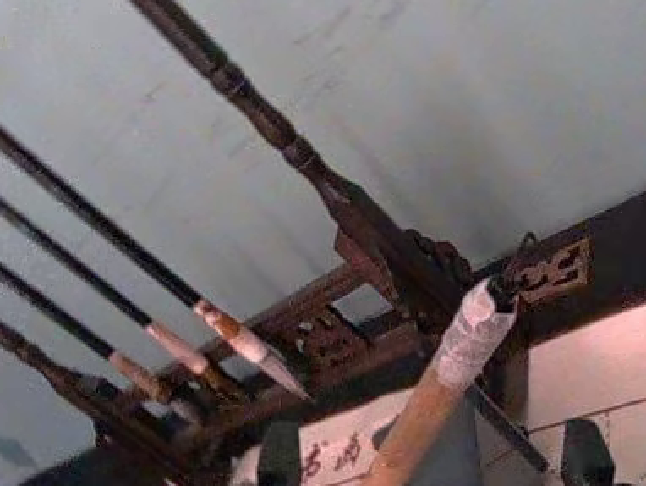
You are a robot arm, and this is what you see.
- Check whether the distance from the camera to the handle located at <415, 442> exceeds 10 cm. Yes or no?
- yes
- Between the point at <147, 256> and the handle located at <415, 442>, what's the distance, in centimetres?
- Approximately 17.6 cm.
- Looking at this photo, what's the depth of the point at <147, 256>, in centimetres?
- Roughly 33.1 cm.
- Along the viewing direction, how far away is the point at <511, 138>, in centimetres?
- 37.2 cm from the camera.
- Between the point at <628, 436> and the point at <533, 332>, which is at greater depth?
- The point at <533, 332> is more distant.
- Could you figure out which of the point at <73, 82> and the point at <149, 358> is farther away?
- It's the point at <149, 358>.
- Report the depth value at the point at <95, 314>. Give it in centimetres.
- 61.7 cm, roughly.
